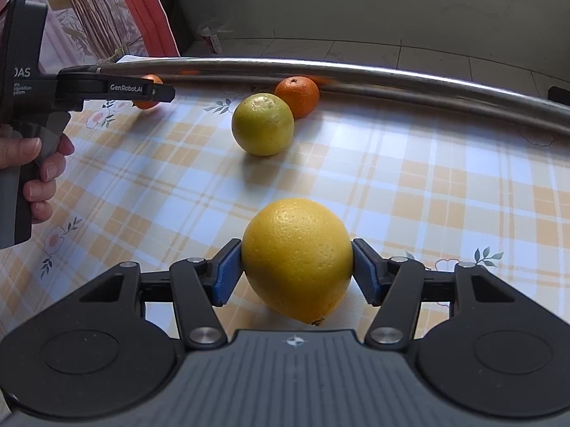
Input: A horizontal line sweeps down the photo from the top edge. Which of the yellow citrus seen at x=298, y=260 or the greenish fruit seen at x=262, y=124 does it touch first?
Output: the greenish fruit
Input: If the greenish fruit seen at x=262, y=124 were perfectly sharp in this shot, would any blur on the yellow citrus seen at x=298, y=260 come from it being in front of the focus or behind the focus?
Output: in front of the focus
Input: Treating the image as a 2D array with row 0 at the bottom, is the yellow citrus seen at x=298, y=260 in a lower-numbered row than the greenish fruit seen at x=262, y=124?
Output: yes
